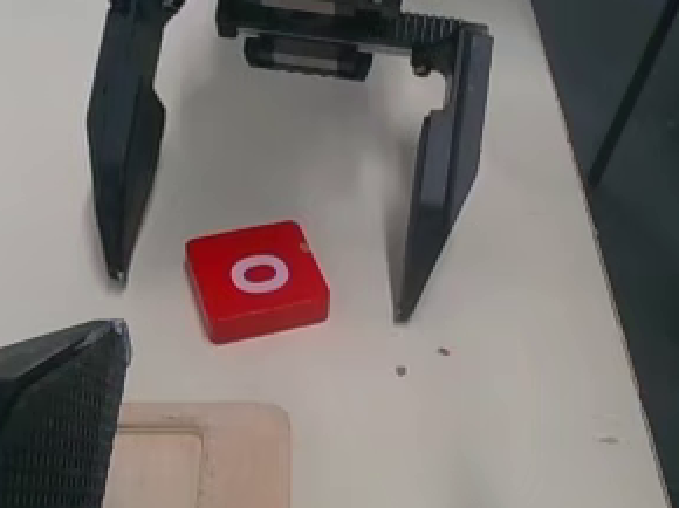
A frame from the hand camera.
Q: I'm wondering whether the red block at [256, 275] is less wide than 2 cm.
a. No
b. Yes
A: a
